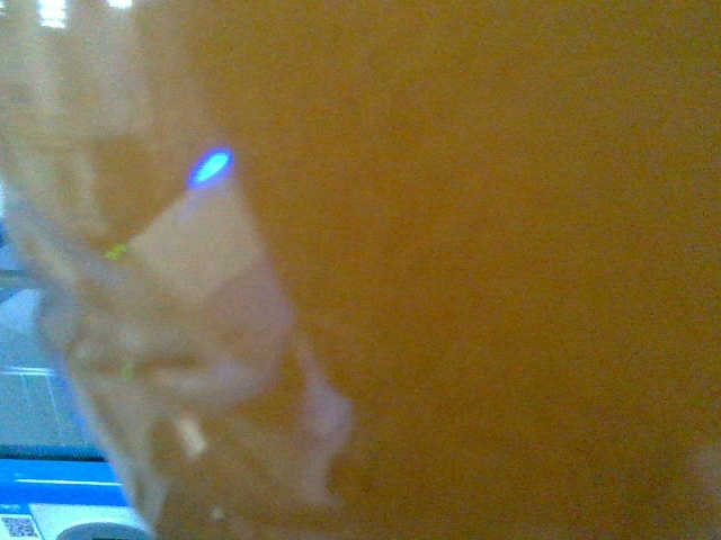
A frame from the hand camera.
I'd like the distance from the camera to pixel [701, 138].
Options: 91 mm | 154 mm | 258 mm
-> 154 mm
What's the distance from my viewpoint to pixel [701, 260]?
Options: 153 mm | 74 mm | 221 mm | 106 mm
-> 153 mm
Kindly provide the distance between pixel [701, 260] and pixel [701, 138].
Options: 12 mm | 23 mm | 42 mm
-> 42 mm
